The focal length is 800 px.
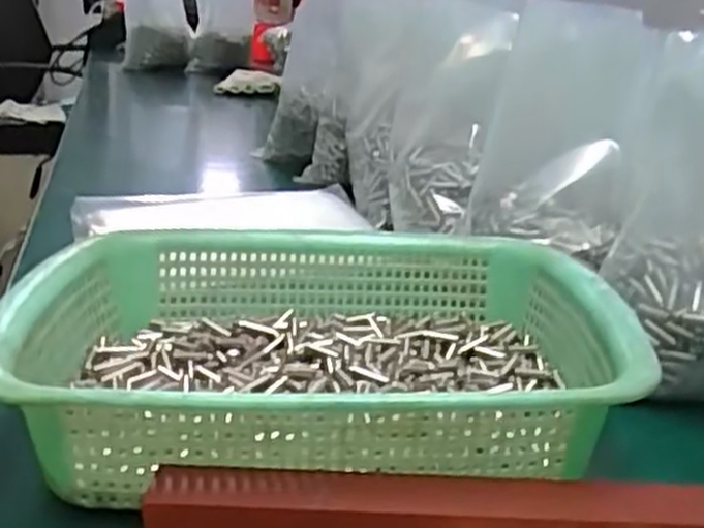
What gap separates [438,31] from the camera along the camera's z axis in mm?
756

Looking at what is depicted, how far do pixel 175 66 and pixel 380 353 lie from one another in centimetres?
140.6

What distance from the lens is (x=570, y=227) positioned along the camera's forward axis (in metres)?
0.545

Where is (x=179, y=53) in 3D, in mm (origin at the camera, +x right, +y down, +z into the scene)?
(-353, -434, 1678)

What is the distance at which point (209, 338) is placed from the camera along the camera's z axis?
470 millimetres

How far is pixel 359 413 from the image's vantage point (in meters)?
0.324

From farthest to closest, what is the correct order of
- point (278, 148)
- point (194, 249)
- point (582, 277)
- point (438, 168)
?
point (278, 148) → point (438, 168) → point (194, 249) → point (582, 277)

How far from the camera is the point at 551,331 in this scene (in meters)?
0.473

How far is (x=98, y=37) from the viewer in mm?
1994

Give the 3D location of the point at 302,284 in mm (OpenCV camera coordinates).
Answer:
(-42, 18, 692)

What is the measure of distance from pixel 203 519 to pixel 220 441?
31mm

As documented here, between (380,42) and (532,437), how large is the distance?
0.529 m

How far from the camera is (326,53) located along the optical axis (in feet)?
3.125

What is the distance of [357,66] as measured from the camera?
897 mm

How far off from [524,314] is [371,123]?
14.10 inches

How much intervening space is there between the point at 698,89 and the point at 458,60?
29.2 centimetres

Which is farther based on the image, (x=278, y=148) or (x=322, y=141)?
(x=278, y=148)

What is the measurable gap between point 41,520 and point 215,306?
0.200 m

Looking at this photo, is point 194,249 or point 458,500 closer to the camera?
point 458,500

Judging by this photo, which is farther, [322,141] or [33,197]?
[33,197]

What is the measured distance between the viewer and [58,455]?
336mm

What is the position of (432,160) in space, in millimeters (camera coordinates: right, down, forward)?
(71, -90, 696)

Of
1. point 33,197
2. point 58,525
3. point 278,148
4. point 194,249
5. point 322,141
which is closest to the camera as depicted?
point 58,525
